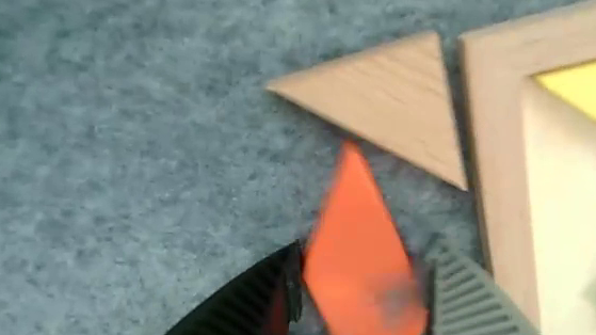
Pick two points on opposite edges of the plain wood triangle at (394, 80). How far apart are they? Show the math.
Real span ≈ 2.2 cm
Edges: (366, 137), (419, 34)
Span in the image = √((419 − 366)² + (137 − 34)²) = 116 px
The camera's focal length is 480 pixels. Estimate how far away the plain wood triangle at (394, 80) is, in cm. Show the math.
Depth = focal length × real span / span in the image = 480 × 2.2 / 116 = 9.1 cm
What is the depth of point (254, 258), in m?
0.123
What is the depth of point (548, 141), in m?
0.106
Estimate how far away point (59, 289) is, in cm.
12.9
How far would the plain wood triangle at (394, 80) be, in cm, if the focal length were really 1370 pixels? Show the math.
Depth = focal length × real span / span in the image = 1370 × 2.2 / 116 = 26.0 cm
